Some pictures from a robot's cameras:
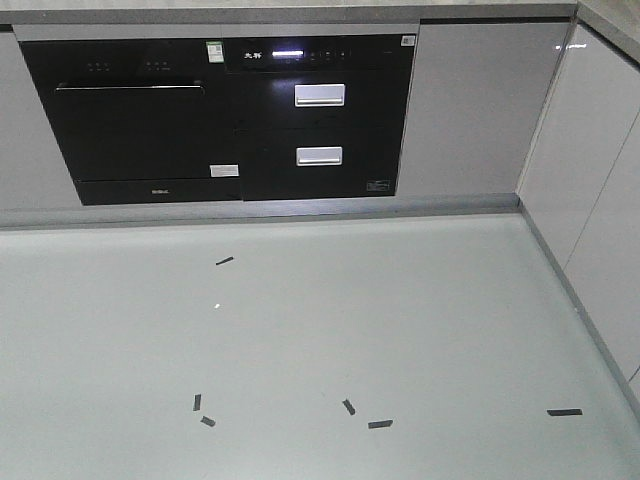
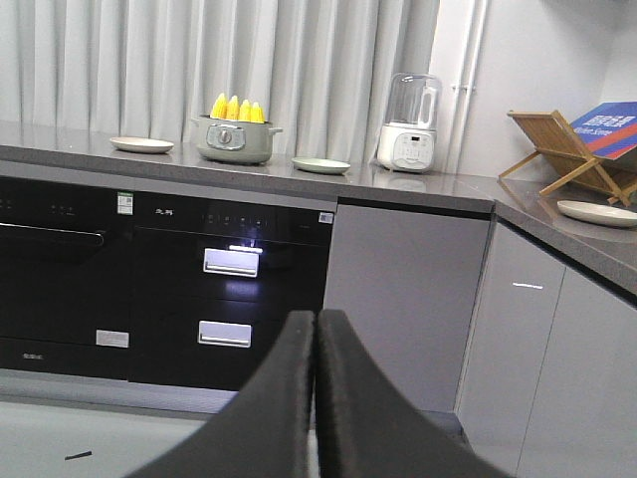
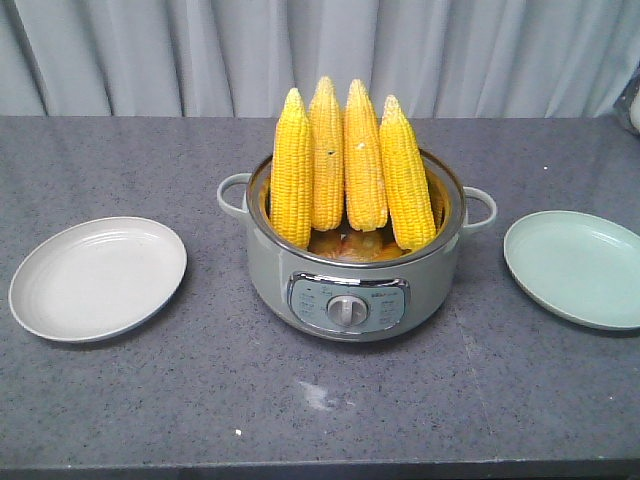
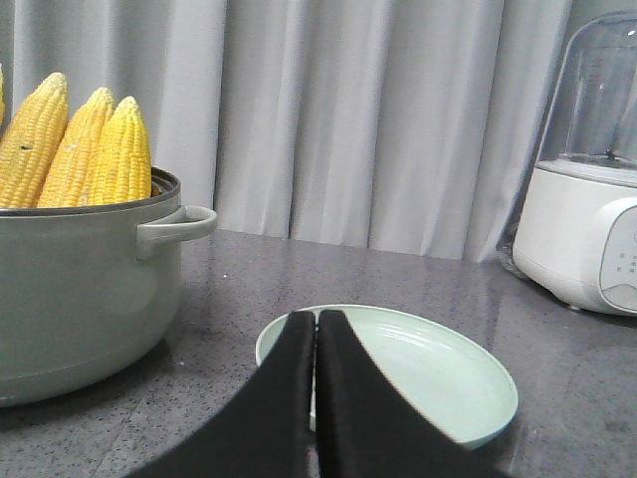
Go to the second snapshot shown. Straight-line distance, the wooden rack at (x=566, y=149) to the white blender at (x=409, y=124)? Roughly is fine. I get 0.5 m.
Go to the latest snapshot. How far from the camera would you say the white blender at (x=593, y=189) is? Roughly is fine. 0.6 m or so.
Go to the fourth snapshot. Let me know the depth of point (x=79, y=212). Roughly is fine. It's 0.3 m away.
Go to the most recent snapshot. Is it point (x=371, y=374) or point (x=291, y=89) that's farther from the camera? Point (x=291, y=89) is the farther one.
